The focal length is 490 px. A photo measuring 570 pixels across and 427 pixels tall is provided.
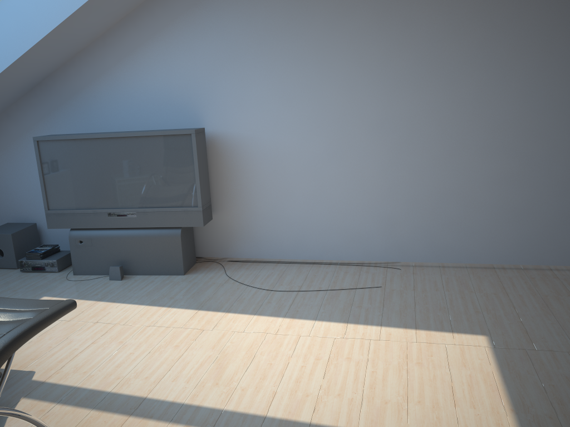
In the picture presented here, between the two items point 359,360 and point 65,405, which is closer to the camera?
point 65,405

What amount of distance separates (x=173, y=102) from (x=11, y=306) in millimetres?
2989

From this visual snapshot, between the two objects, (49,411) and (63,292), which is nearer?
(49,411)

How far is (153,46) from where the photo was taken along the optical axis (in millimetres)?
5003

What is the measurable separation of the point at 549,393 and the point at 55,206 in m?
4.61

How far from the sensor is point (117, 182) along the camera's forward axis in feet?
16.1

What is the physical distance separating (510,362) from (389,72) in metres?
2.70

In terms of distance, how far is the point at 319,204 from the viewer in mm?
4979

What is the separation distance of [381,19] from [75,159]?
127 inches

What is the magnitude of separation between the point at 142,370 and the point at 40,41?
10.6 feet

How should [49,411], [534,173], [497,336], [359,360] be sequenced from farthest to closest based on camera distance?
[534,173] → [497,336] → [359,360] → [49,411]

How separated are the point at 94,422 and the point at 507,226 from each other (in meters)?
3.79

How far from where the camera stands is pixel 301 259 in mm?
5158

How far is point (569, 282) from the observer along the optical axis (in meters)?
4.29

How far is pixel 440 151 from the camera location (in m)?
4.60

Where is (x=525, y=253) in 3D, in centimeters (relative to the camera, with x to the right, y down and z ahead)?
(226, 37, 463)

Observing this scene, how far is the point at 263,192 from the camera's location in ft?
16.7

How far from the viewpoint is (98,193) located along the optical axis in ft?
16.3

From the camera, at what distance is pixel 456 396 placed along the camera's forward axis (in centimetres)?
276

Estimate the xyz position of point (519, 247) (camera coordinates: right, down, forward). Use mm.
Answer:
(2199, 316, 4627)

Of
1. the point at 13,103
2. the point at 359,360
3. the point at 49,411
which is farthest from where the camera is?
the point at 13,103

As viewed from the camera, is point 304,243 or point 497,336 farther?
point 304,243

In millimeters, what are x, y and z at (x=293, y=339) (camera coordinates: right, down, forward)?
(58, 901, 3527)
